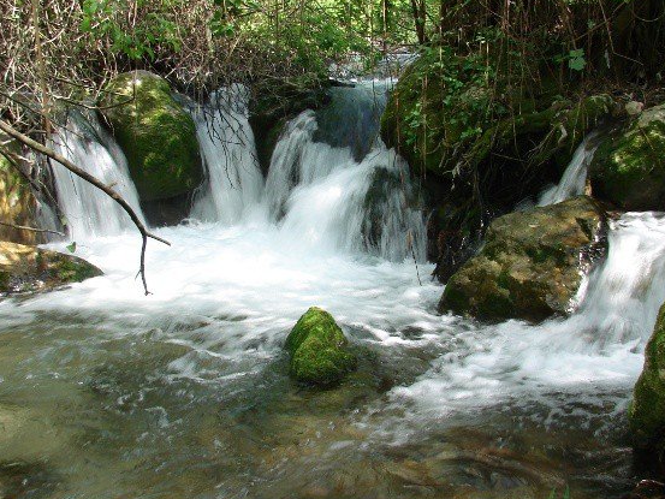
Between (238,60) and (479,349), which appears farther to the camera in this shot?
(238,60)

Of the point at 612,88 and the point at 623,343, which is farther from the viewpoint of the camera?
the point at 612,88

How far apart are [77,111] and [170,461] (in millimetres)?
6022

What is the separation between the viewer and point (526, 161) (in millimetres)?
6334

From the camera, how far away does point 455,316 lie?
5518 mm

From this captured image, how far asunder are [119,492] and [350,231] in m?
4.71

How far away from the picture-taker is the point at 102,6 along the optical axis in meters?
5.24

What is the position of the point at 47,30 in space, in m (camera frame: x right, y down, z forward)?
(-2.51, -1.93, 5.96)

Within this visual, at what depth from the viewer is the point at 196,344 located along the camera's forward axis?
5.30 meters

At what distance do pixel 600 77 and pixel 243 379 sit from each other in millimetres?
4537

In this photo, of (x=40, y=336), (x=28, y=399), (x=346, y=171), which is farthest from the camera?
(x=346, y=171)

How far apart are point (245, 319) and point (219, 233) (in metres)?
3.24

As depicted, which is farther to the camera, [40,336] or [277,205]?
[277,205]

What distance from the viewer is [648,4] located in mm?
6161

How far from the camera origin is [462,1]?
6.63 meters

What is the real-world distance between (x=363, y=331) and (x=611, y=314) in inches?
72.8

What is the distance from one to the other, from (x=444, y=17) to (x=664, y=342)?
4.55 metres

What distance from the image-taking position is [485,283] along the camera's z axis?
5.41 m

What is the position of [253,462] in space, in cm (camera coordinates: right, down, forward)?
(-42, 112, 360)

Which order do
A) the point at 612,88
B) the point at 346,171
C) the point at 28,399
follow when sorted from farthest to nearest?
the point at 346,171 → the point at 612,88 → the point at 28,399

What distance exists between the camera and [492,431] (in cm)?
375

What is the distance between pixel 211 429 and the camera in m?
3.99

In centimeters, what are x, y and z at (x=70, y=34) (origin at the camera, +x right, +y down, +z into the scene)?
(-237, -195, 613)
